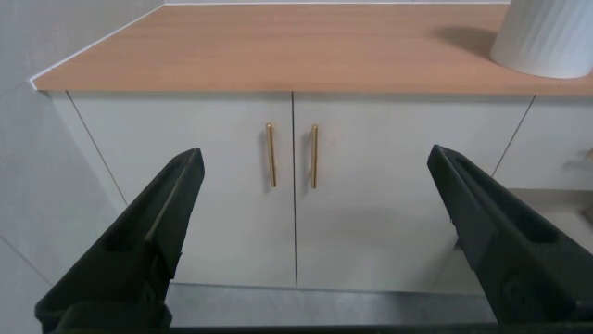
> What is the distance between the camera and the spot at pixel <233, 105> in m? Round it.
~0.54 m
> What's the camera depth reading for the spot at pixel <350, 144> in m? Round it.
~0.59 m
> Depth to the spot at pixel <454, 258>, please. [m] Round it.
~0.82 m
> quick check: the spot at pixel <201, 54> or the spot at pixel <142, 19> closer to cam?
The spot at pixel <201, 54>
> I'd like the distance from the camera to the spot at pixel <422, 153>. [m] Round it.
~0.59 m
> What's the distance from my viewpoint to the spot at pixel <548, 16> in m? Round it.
~0.46 m
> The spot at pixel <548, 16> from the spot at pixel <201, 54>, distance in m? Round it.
~0.59 m
